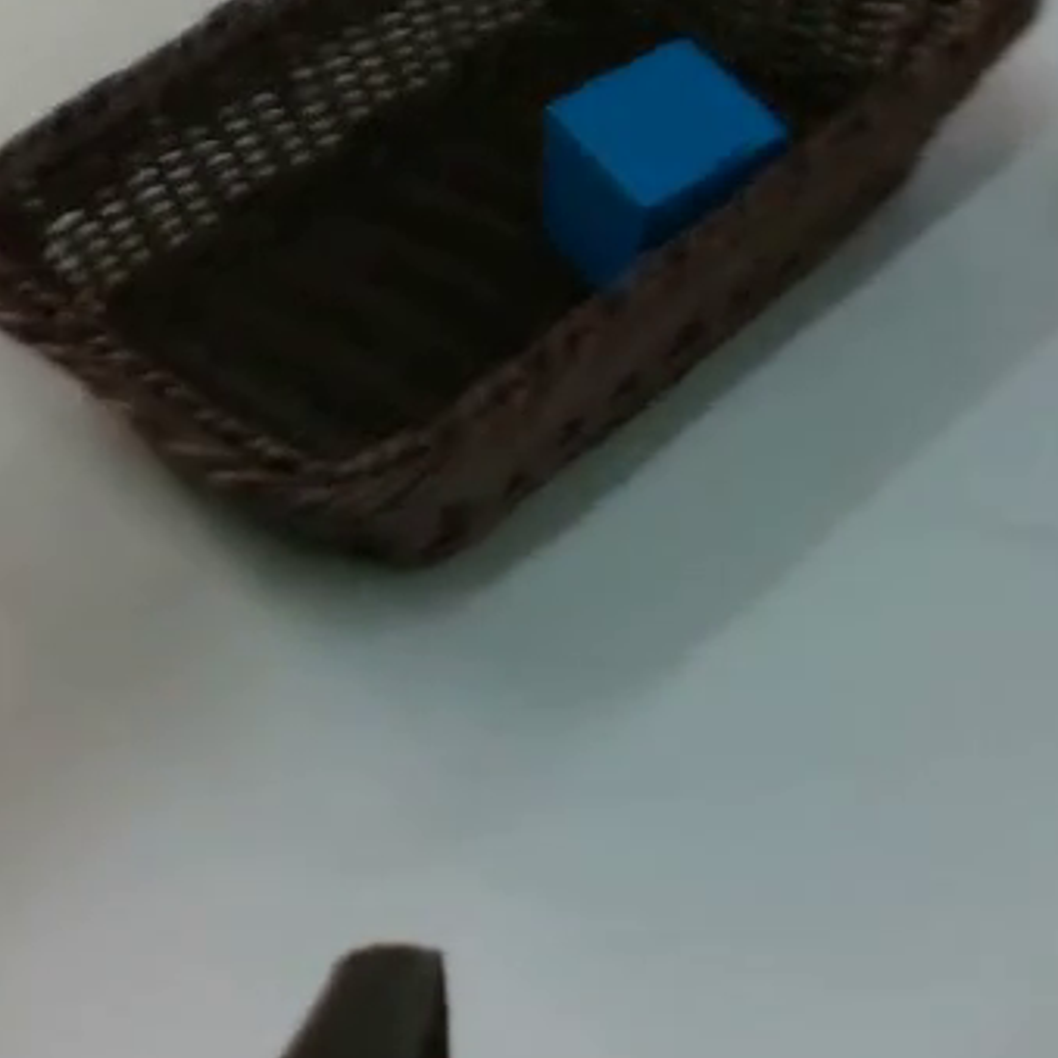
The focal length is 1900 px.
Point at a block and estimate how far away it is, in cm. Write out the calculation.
Position in the image: (663, 151)
Endpoints: (543, 225), (735, 76)
Size in pixels = √((735 - 543)² + (225 - 76)²) = 243 px
Physical size ≈ 7.1 cm
Depth = focal length × physical size / size in pixels = 1900 × 7.1 / 243 = 55.5 cm
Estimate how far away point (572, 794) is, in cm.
46.1
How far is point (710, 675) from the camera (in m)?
0.482
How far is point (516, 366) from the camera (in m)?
0.460
